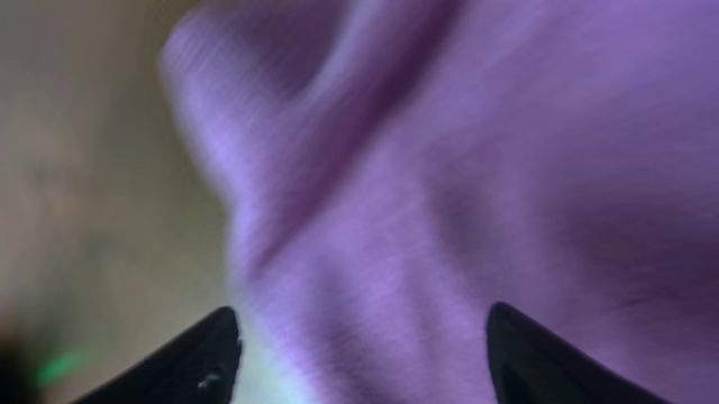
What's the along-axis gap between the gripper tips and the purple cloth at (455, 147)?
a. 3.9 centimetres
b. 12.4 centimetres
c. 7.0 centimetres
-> c.
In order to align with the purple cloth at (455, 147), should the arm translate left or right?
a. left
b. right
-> b.
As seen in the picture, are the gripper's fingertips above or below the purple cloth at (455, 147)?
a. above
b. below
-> b.
